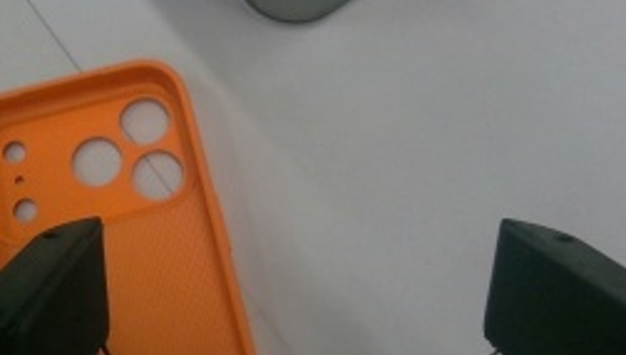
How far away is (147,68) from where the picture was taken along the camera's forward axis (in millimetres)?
173

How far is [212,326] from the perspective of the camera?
0.520 ft

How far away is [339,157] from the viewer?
7.15 inches

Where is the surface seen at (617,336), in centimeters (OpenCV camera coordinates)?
(3.9, 2.1, 7.4)

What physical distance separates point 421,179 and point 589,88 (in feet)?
0.22

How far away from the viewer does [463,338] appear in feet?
0.55

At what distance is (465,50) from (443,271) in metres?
0.08

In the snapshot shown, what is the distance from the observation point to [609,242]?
18.2 cm

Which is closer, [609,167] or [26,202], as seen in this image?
[26,202]

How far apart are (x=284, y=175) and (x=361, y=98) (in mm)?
38

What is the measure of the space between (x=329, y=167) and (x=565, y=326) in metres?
0.10

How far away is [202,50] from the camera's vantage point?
190 millimetres

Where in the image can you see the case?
[132,301]

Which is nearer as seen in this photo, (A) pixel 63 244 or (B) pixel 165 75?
(A) pixel 63 244

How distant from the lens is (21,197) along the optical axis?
0.16m

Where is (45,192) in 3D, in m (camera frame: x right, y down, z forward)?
(-0.086, 0.005, 0.164)

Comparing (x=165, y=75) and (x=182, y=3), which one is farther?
(x=182, y=3)

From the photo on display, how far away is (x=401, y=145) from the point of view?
185 mm
